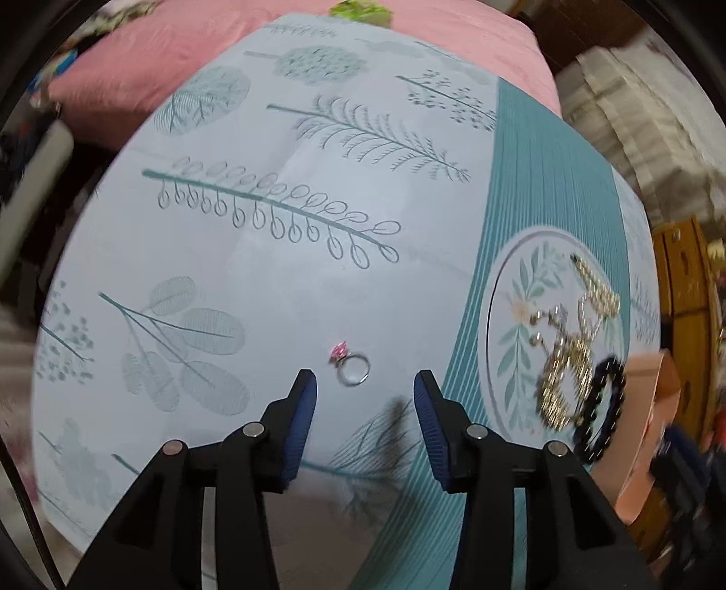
**Question:** Determine whether the pink stone is narrower than 0.0093 meters. Return a boolean.
**Answer:** false

**Question:** What's the camera depth reading for the pink stone? Report lengths in metres.
**Answer:** approx. 0.143 meters

**Question:** What distance is the leaf-print tablecloth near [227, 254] from the camera at? Report lengths in metres.
**Answer:** approx. 0.141 meters

